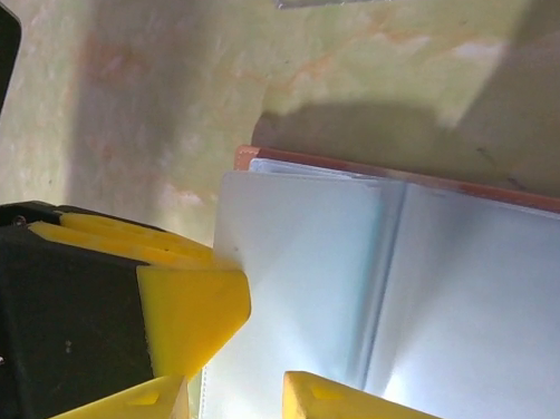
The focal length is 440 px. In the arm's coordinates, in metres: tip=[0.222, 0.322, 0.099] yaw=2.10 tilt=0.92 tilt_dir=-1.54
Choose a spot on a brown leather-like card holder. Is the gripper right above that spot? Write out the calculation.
Brown leather-like card holder: at (470, 324)
Where the gripper would land: (408, 325)
Error right in the picture ≈ 0.019 m
Error up in the picture ≈ 0.004 m
Picture right, in the arm's axes = (cos(yaw), sin(yaw)) = (cos(2.10), sin(2.10)) = (-0.505, 0.863)
Picture up, in the arm's axes = (-sin(yaw), cos(yaw)) = (-0.863, -0.505)
Move = error right × picture right + error up × picture up = 0.019 × (-0.505, 0.863) + 0.004 × (-0.863, -0.505) = (-0.013, 0.014) m
New position = tip + move = (0.222, 0.322) + (-0.013, 0.014) = (0.209, 0.336) m
Distance to move = √((-0.013)² + 0.014²) = 0.019 m
Lined up (within 0.02 m)? 0.019 < 0.02, so yes
